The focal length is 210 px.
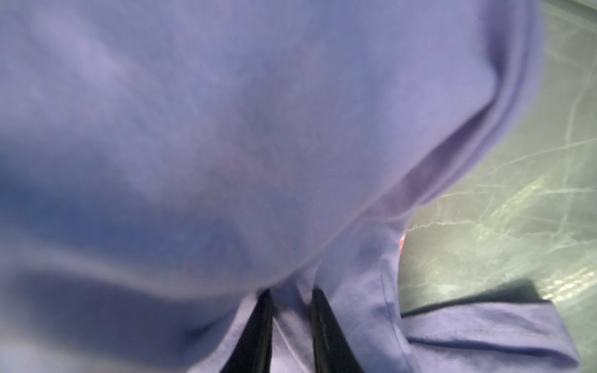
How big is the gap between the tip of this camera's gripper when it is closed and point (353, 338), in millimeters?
41

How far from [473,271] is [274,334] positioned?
12.5 centimetres

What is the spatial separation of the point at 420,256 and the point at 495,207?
0.050 metres

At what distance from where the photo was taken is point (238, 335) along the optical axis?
10.5 cm

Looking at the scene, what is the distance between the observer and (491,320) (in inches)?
4.82

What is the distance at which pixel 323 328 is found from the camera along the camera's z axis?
0.070 metres

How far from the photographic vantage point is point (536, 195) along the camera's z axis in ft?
0.369

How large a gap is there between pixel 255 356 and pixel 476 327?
0.144 meters

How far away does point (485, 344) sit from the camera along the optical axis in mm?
126

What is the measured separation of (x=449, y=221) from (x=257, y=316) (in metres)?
0.128

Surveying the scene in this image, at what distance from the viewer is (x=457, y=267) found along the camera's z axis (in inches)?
5.25

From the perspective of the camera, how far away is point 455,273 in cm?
13.4

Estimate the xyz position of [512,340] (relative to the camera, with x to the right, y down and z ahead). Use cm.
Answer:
(12.4, 8.4, 11.7)

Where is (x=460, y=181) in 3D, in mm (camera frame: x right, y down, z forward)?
(104, 0, 128)

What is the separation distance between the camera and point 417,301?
14.7 cm

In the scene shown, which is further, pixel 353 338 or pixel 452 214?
pixel 452 214

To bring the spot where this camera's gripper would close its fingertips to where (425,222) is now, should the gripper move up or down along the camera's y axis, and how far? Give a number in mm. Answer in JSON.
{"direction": "up", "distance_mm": 24}

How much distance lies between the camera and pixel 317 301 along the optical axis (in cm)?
8.3

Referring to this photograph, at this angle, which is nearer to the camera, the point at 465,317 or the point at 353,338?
the point at 353,338

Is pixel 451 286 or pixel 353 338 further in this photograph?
pixel 451 286

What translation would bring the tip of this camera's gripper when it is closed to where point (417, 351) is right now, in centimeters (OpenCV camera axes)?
(8.7, 5.9, 4.9)

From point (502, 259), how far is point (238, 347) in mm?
151

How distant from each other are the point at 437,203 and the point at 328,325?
109 mm

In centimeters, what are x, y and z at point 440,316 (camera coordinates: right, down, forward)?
(9.9, 8.4, 13.9)
